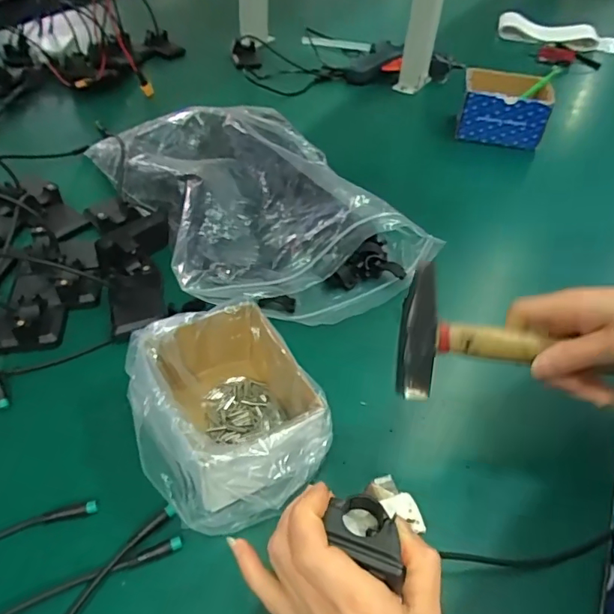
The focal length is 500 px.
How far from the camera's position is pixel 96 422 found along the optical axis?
388 mm

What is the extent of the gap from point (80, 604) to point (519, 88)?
86.8 cm

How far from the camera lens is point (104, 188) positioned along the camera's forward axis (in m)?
0.600

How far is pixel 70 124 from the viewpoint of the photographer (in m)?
0.786

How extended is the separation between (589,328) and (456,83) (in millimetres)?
764

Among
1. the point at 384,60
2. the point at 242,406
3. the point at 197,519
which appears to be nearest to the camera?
the point at 197,519

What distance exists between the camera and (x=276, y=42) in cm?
109.1

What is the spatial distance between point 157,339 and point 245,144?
336mm

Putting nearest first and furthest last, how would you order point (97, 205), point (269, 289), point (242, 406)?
point (242, 406), point (269, 289), point (97, 205)

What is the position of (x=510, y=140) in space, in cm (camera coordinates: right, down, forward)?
(31.1, -25.4, 76.1)

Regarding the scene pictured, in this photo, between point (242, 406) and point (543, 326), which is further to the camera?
point (242, 406)

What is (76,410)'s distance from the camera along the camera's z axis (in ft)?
1.301

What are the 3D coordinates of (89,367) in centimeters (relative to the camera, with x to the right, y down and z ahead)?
(-18.8, 5.3, 42.9)

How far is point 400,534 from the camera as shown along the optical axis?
0.250 m

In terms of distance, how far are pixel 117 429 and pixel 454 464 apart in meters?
0.266

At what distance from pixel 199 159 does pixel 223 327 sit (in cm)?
26.5

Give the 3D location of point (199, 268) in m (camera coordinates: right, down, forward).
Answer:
(-0.095, -0.034, 0.443)

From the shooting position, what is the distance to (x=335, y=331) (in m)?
0.474

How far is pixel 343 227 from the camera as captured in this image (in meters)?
0.464

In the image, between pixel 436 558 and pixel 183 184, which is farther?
pixel 183 184

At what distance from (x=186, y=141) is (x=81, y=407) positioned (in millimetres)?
342

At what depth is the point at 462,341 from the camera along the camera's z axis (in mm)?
334

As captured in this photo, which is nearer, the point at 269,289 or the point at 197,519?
the point at 197,519
